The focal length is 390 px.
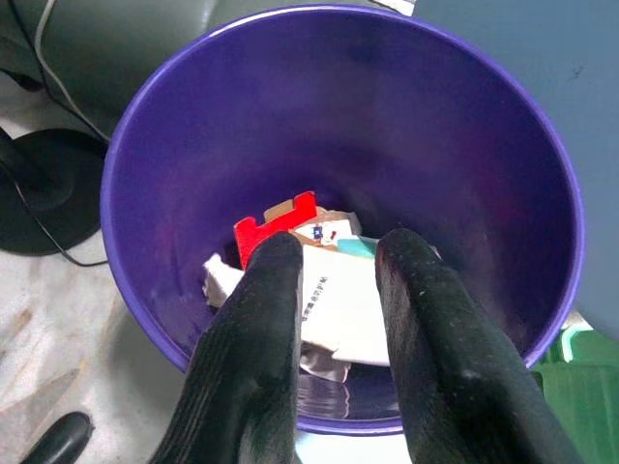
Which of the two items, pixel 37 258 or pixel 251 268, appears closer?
pixel 251 268

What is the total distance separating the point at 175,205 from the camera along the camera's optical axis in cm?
29.0

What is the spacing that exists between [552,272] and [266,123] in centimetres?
23.3

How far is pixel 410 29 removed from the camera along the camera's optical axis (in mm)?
268

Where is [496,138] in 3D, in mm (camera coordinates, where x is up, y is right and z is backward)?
(62, 133, -279)

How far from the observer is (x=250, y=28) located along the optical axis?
0.259 m

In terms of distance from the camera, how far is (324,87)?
1.026 feet

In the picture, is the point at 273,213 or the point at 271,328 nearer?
the point at 271,328

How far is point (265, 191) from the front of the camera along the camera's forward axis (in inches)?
15.78

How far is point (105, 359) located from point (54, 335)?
0.104m

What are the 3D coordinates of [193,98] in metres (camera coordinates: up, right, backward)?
(0.086, -0.078, -0.265)

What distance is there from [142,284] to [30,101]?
36.42 inches

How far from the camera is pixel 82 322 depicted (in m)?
0.710

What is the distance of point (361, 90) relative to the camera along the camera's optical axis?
315mm

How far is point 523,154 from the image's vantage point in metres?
0.262

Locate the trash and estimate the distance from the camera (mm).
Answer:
(324, 281), 381 mm

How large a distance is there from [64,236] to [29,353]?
21.7 centimetres

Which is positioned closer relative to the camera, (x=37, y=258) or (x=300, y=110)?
(x=300, y=110)
